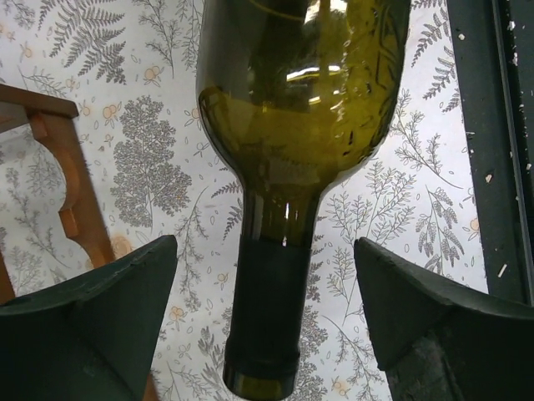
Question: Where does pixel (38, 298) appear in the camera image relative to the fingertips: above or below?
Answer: Below.

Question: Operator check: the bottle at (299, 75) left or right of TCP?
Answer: Right.

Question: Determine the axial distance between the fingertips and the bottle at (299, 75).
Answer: 0.012 meters.

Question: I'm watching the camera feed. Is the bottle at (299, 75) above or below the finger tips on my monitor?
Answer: Above.

